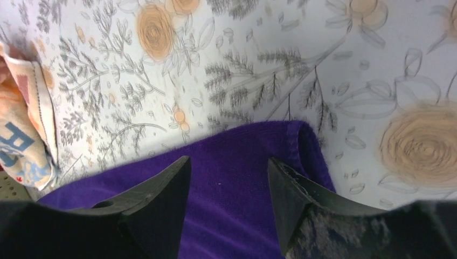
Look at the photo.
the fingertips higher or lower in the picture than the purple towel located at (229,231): higher
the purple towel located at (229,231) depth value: 0.189 metres
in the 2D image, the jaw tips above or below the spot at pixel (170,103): below
